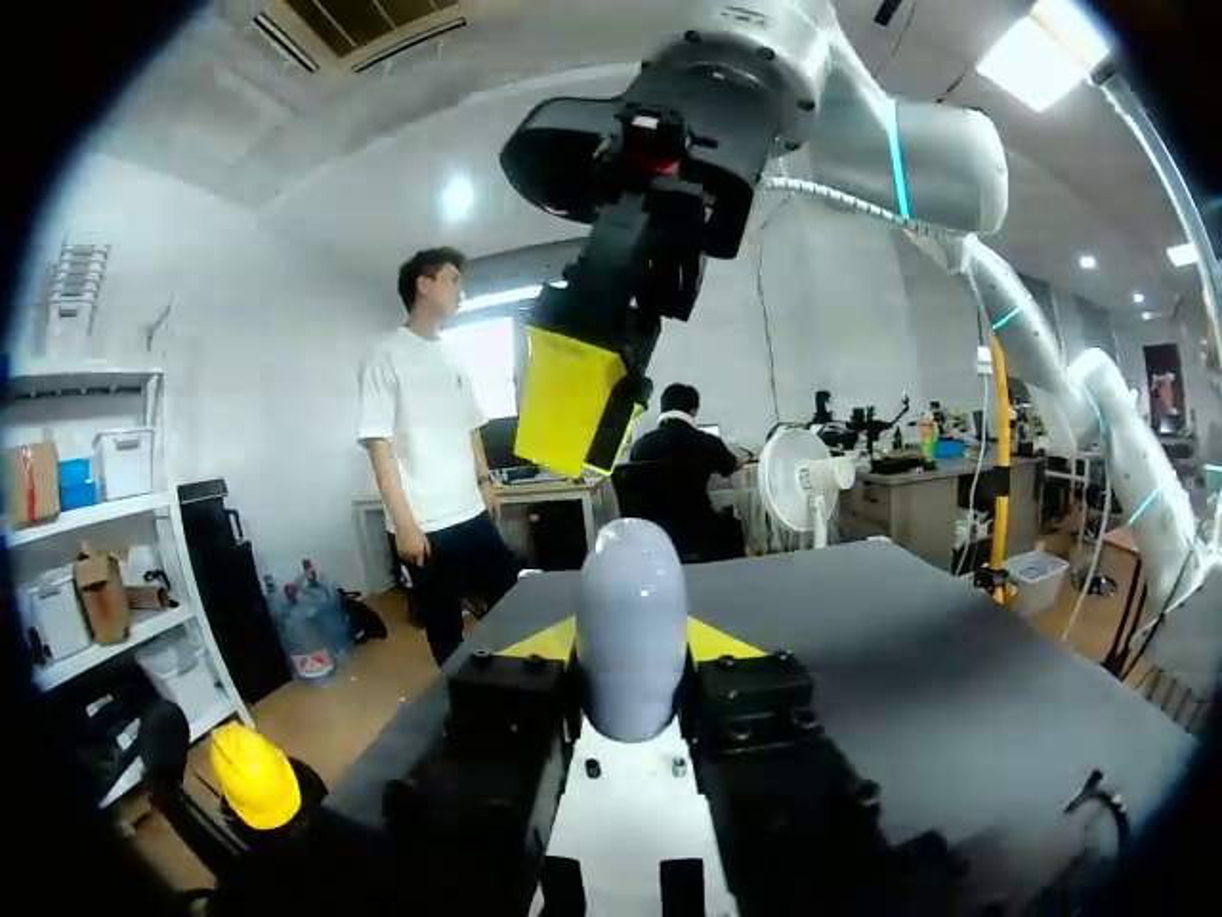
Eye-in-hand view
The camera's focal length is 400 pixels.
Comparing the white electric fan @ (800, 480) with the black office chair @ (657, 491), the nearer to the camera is the white electric fan.
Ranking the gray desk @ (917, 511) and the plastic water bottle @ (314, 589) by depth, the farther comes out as the plastic water bottle.
